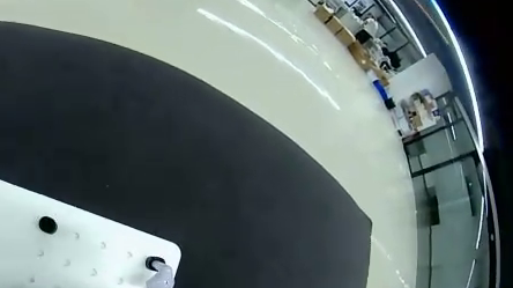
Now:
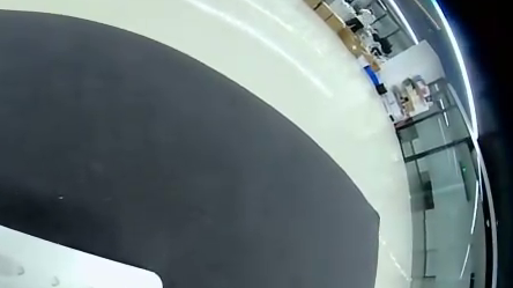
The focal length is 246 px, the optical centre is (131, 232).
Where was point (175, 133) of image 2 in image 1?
[191, 143]
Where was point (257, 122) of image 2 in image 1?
[256, 135]
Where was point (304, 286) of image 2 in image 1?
[295, 271]
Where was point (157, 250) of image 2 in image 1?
[177, 228]
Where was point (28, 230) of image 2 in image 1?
[82, 208]
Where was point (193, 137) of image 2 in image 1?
[205, 146]
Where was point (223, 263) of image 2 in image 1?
[227, 243]
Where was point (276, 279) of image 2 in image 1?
[270, 261]
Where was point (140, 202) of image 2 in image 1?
[166, 193]
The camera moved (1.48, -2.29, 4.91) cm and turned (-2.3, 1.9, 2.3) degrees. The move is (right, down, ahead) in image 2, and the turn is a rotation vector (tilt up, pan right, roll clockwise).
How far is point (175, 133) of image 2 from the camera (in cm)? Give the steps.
Match in image 1: (191, 143)
Lens distortion: too large to triangulate
Depth by eye ≈ 15.7 cm
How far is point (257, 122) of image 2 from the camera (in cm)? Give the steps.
Match in image 1: (256, 135)
Lens distortion: too large to triangulate
Depth by eye ≈ 17.9 cm
